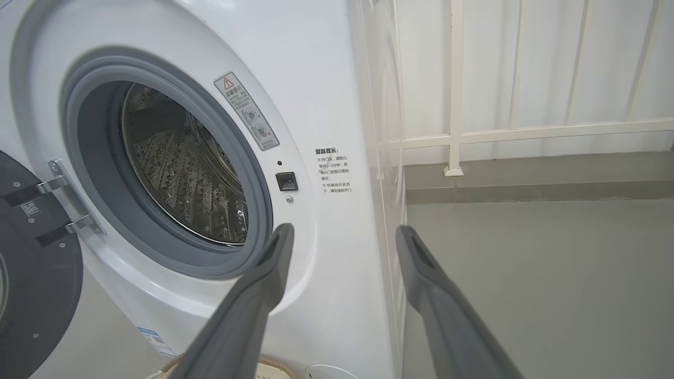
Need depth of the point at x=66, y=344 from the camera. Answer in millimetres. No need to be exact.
Close to 708 millimetres.

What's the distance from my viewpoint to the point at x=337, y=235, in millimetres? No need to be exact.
Estimated at 280 millimetres.

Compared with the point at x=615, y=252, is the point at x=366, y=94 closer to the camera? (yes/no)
Yes.

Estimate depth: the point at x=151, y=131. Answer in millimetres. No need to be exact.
Roughly 528 millimetres.

